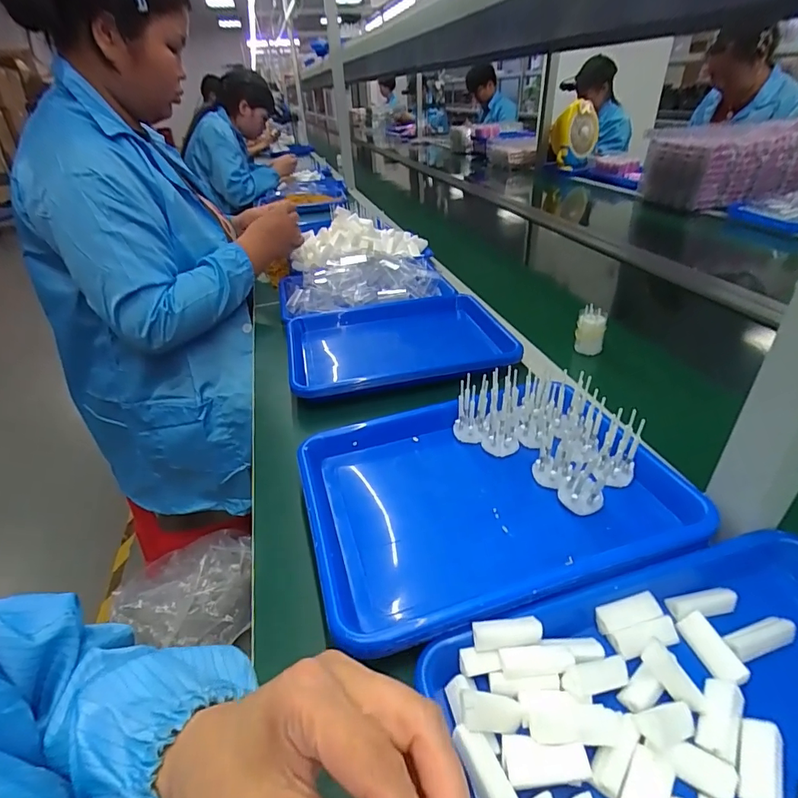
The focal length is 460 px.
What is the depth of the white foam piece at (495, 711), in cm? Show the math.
Edge pixels: (461, 709), (523, 716)
Real size ≈ 3.9 cm
Size in pixels = √((523 − 461)² + (716 − 709)²) = 62 px
Depth = focal length × real size ÷ size in pixels = 460 × 3.9 ÷ 62 = 28.9 cm
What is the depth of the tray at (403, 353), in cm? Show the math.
Edge pixels: (288, 380), (520, 343)
Real size ≈ 37.4 cm
Size in pixels = √((520 − 288)² + (380 − 343)²) = 235 px
Depth = focal length × real size ÷ size in pixels = 460 × 37.4 ÷ 235 = 73.2 cm
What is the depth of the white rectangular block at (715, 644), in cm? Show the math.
Edge pixels: (684, 617), (740, 685)
Real size ≈ 6.1 cm
Size in pixels = √((740 − 684)² + (685 − 617)²) = 88 px
Depth = focal length × real size ÷ size in pixels = 460 × 6.1 ÷ 88 = 31.9 cm
